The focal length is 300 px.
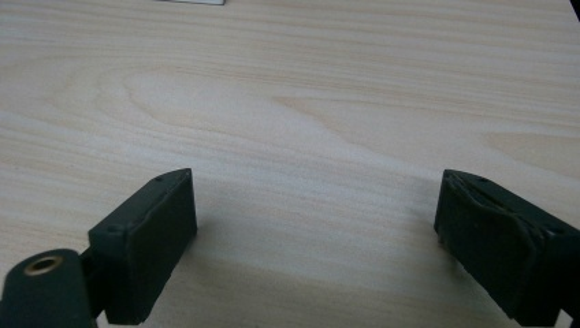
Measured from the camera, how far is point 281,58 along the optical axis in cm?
14.0

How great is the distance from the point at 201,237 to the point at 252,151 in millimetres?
37

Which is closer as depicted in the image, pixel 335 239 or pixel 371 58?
pixel 335 239

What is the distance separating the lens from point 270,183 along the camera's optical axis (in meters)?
0.108

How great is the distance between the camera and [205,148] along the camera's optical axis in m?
0.116

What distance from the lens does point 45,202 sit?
0.106 m

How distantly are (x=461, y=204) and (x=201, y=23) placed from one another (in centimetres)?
14.4

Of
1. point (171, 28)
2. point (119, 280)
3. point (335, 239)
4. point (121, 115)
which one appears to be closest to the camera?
point (119, 280)

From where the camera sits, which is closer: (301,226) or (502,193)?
(502,193)

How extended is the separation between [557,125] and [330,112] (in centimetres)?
9.2

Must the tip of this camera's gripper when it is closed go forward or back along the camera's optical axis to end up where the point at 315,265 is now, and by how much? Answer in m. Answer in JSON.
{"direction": "back", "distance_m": 0.018}

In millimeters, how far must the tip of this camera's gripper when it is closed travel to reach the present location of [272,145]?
21

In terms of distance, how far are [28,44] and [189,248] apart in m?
0.139

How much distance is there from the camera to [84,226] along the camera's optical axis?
101 millimetres

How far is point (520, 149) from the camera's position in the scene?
0.114 metres

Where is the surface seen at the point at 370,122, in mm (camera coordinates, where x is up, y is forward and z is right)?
(17, 121, 33)

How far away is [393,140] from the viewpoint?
11.7 centimetres

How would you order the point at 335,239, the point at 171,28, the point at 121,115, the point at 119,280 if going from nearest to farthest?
the point at 119,280 < the point at 335,239 < the point at 121,115 < the point at 171,28

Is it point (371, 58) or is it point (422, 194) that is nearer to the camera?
point (422, 194)

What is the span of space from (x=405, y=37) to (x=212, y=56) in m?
0.095

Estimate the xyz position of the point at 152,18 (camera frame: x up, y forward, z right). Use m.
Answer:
(0.076, 0.155, -0.072)

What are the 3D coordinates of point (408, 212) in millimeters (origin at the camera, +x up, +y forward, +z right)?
(-17, 103, 41)

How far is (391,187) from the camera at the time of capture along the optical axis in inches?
4.22

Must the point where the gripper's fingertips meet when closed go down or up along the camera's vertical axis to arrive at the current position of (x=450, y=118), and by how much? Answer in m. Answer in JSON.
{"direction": "up", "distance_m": 0.025}

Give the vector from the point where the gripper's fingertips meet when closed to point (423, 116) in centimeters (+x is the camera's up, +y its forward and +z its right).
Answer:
(2.6, 1.0, 4.7)

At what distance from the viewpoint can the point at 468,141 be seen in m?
0.116

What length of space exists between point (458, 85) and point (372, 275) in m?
0.093
